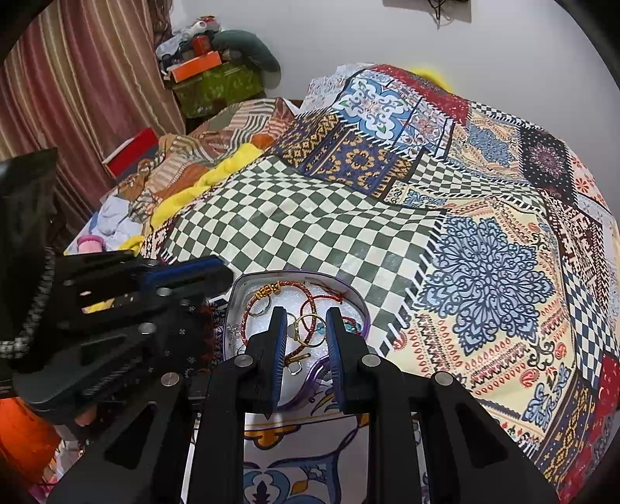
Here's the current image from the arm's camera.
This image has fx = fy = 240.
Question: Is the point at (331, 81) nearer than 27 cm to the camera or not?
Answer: no

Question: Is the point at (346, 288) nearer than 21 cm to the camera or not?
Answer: yes

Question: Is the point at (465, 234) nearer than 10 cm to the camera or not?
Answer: no

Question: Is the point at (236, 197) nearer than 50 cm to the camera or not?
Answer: yes

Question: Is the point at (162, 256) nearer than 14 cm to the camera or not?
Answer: no

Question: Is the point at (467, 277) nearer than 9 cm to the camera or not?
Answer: no

